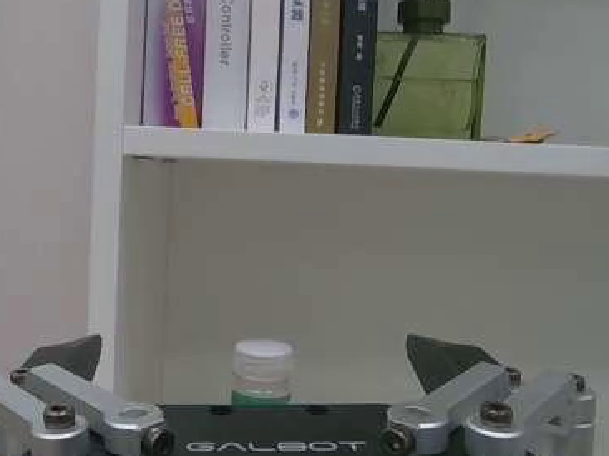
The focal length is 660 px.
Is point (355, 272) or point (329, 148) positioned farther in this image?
point (355, 272)

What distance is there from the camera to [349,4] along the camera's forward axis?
445mm

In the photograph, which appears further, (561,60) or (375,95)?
(561,60)

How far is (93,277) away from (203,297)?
0.250 m

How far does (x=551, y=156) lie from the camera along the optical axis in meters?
0.414

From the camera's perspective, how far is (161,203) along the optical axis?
1.898 feet

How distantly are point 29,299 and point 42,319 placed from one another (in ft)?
0.080

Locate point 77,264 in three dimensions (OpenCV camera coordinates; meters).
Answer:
(-0.228, 0.037, 0.638)

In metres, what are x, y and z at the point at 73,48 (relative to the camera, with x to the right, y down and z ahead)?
(-0.227, -0.177, 0.618)

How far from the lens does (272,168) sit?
63.4 centimetres

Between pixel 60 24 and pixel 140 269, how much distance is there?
0.970ft

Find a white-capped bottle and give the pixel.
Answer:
[261, 372]

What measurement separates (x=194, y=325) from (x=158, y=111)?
263 millimetres

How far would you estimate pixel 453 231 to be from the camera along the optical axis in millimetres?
657

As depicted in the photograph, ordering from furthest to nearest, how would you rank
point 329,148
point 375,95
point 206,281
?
1. point 206,281
2. point 375,95
3. point 329,148

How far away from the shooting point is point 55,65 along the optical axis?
618 mm

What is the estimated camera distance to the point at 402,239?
2.144 feet

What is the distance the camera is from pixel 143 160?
0.461 m
